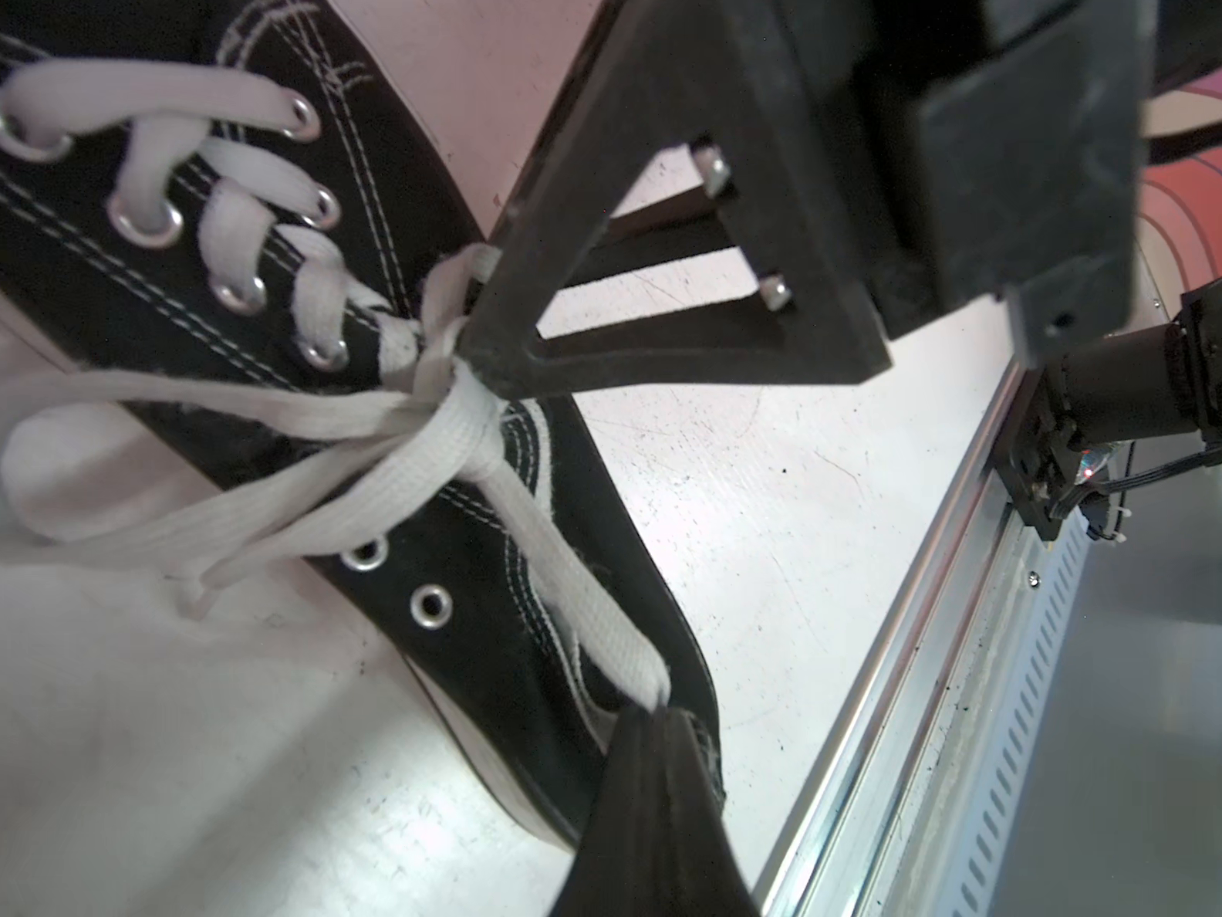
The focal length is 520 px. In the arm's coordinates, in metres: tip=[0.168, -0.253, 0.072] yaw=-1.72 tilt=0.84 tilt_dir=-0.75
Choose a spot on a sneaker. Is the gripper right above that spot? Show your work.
Sneaker: at (468, 554)
Spot straight below the gripper: (582, 699)
Gap right in the image: about -0.027 m
Gap up in the image: about 0.031 m
Image right, in the arm's axes = (cos(yaw), sin(yaw)) = (cos(-1.72), sin(-1.72)) = (-0.149, -0.989)
Image up, in the arm's axes = (-sin(yaw), cos(yaw)) = (0.989, -0.149)
Move = gap right * image right + gap up * image up = -0.027 * (-0.149, -0.989) + 0.031 * (0.989, -0.149) = (0.035, 0.022) m
New position = tip + move = (0.168, -0.253) + (0.035, 0.022) = (0.203, -0.231) m
Length of the move = sqrt(0.035^2 + 0.022^2) = 0.041 m
Lined up (within 0.02 m)? 0.041 >= 0.02, so no
